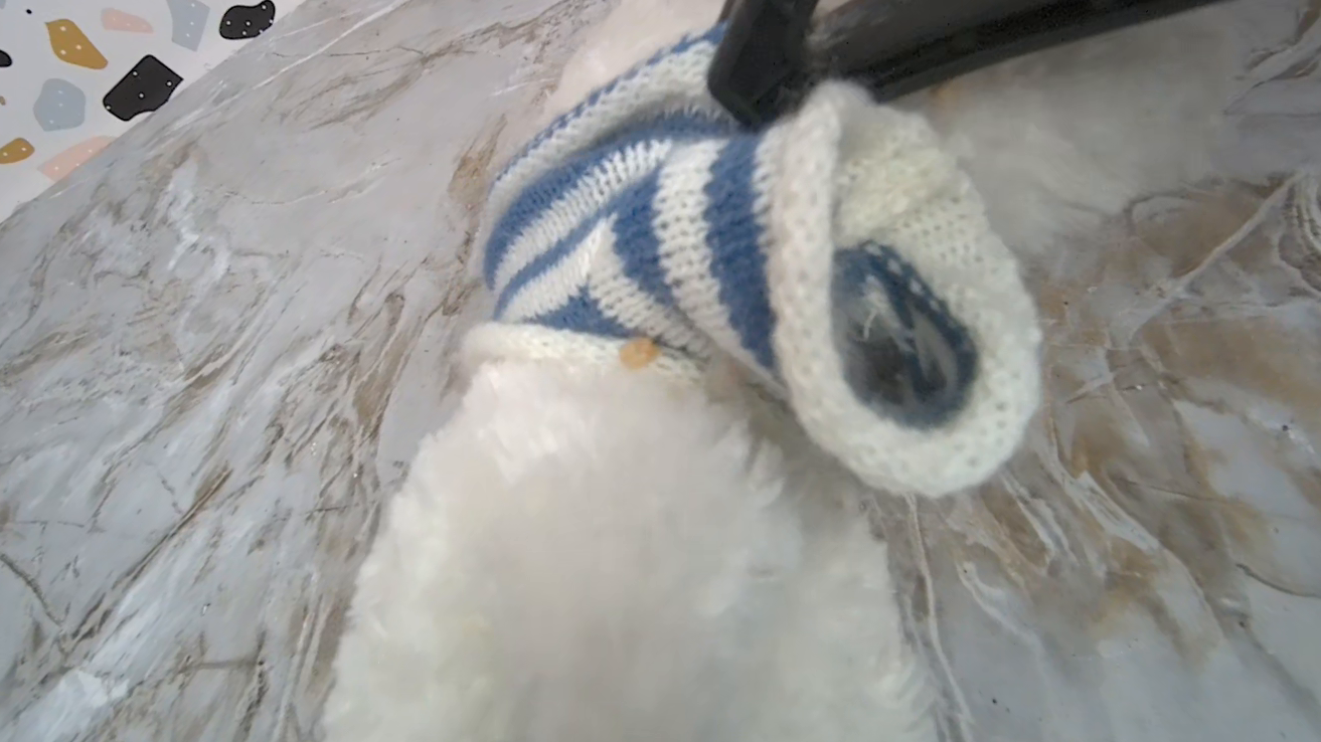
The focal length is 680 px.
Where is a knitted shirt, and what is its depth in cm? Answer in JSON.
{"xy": [800, 247], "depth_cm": 7.8}
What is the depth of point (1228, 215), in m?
0.214
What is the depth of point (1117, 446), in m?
0.188
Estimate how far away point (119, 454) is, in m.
0.317
